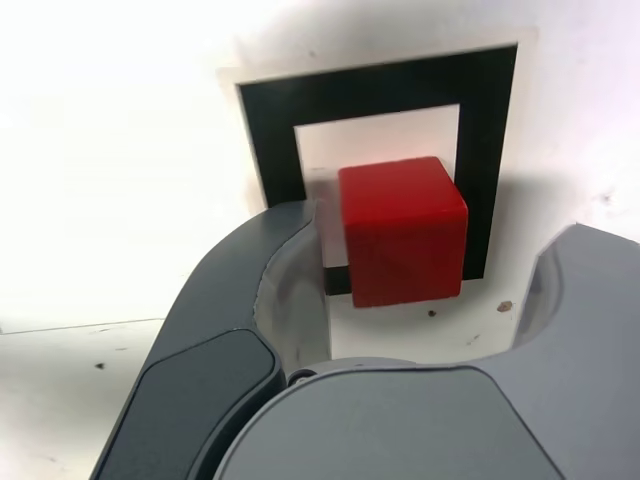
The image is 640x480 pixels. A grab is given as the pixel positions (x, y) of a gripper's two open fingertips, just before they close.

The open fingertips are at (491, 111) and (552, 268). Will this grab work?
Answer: No

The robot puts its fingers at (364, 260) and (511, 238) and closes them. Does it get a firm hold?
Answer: No

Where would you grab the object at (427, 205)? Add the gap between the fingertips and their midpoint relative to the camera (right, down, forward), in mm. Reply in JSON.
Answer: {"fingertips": [[313, 224], [470, 209]], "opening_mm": 63, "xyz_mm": [30, -10, 157]}

